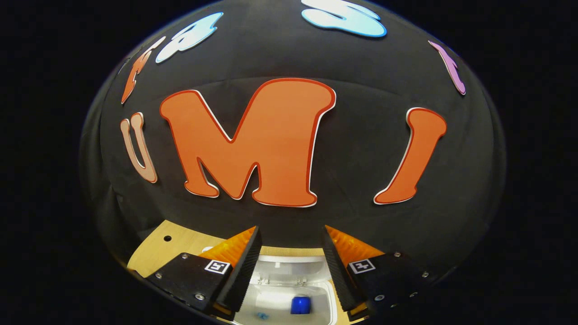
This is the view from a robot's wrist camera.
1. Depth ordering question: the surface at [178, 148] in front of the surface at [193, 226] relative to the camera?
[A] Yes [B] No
A
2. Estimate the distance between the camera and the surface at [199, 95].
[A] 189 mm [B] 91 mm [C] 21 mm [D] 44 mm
A
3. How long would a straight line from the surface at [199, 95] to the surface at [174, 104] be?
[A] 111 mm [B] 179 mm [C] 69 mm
C
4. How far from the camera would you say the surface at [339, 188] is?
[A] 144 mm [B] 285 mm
B
